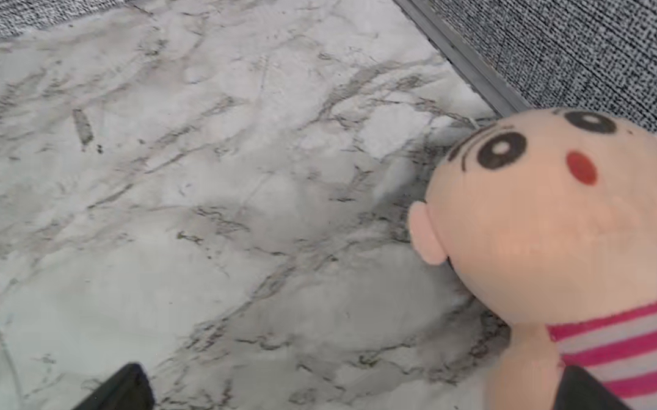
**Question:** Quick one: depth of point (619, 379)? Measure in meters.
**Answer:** 0.149

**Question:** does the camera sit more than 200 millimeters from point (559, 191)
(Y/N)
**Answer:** N

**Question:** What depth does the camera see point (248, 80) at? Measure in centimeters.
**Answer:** 33.9

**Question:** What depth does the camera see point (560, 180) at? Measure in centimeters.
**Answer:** 16.0

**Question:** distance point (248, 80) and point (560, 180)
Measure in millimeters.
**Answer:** 256

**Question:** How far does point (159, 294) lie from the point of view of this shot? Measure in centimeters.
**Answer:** 25.5

